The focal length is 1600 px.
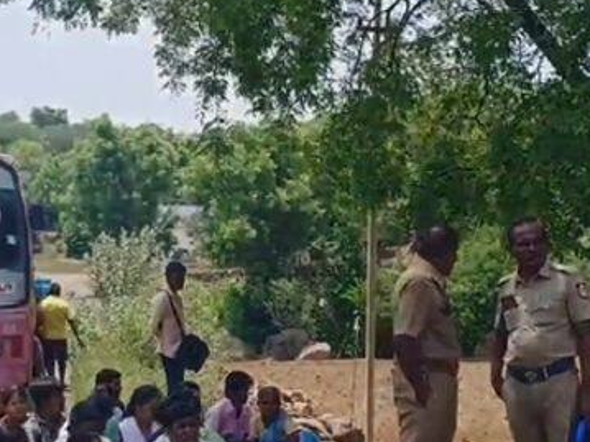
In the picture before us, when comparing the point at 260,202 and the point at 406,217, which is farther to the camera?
the point at 260,202

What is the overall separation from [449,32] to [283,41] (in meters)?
1.00

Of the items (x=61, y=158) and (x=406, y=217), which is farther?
(x=61, y=158)

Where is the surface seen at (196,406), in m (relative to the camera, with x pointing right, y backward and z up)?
(-0.54, -8.73, -1.02)

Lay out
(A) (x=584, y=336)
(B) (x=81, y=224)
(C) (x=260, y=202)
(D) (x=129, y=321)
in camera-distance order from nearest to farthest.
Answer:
(A) (x=584, y=336), (D) (x=129, y=321), (C) (x=260, y=202), (B) (x=81, y=224)

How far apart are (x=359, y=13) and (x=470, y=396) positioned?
8166 mm

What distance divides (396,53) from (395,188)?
0.84 m

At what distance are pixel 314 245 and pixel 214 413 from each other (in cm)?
1582

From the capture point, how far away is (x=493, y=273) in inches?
913

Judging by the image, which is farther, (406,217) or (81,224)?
(81,224)

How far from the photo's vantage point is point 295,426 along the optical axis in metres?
10.9

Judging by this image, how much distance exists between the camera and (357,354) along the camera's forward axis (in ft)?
78.4

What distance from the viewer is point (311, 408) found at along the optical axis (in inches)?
563

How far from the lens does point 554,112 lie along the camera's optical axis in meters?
8.95

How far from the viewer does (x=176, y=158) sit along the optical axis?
48915mm

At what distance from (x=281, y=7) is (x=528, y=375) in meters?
2.59

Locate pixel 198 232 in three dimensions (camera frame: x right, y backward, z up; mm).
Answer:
(-1858, -30631, -220)

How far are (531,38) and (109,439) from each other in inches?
138

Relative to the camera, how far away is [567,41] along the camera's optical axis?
30.1ft

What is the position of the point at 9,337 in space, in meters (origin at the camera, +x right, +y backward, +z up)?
(-2.35, -13.06, -0.96)

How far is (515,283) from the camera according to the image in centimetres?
832

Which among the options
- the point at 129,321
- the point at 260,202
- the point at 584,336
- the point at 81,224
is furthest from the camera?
the point at 81,224

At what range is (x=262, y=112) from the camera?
32.9 feet
